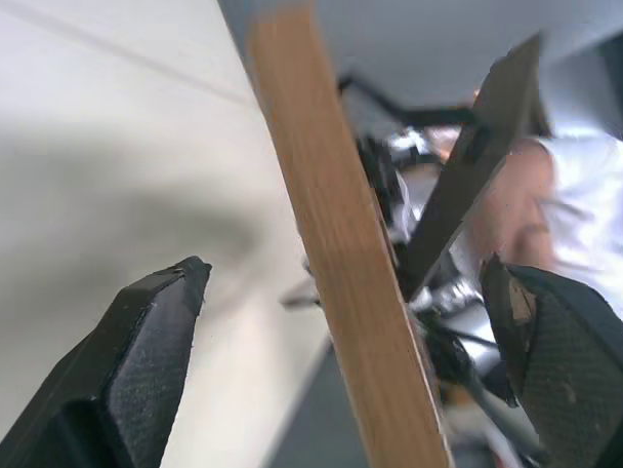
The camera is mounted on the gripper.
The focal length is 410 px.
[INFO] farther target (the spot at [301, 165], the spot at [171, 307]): spot at [301, 165]
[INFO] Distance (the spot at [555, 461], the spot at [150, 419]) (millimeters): 73
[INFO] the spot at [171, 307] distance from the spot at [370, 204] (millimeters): 56
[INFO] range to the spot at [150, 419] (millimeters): 68
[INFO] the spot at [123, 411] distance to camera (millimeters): 60
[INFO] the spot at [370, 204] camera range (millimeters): 108
